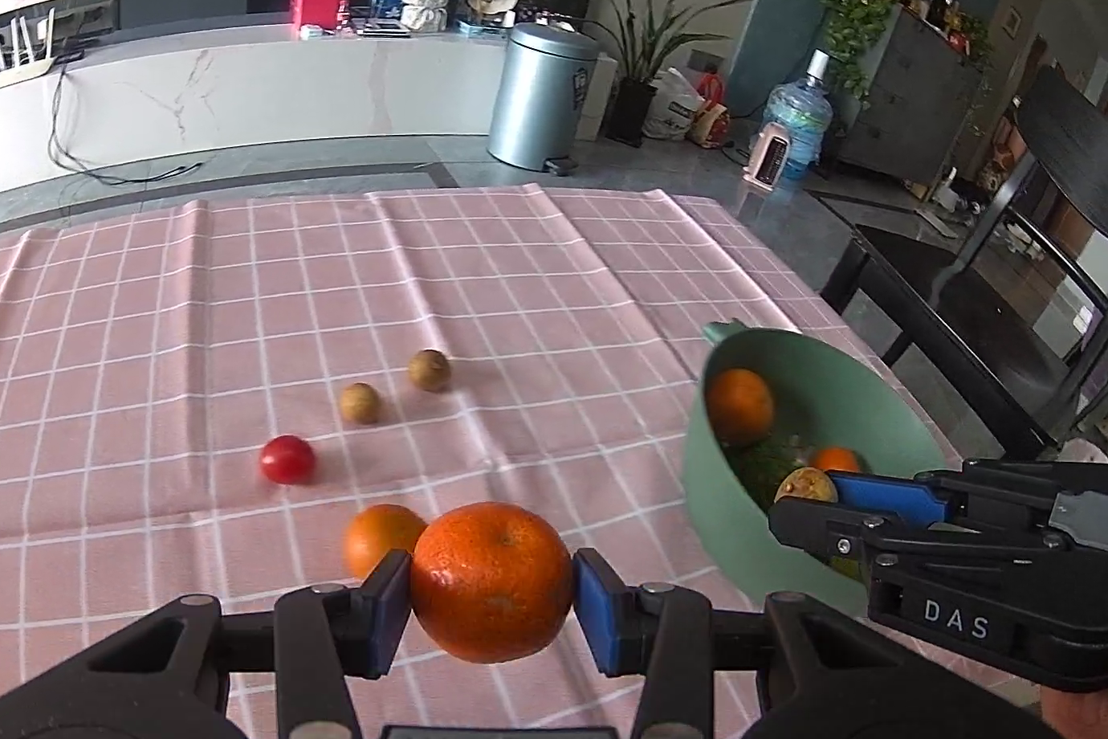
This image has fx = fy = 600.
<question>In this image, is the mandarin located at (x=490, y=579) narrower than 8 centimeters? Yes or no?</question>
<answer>Yes.</answer>
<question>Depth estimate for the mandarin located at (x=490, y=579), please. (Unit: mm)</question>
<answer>Around 131 millimeters.</answer>
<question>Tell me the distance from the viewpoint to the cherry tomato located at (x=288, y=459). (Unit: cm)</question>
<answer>Around 30.2 centimeters.</answer>
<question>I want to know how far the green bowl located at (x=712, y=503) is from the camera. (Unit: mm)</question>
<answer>Around 292 millimeters.</answer>
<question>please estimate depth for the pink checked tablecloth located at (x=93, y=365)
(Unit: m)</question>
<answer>Around 0.340 meters.</answer>
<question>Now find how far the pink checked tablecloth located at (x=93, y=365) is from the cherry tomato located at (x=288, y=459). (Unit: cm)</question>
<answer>Around 18.0 centimeters.</answer>
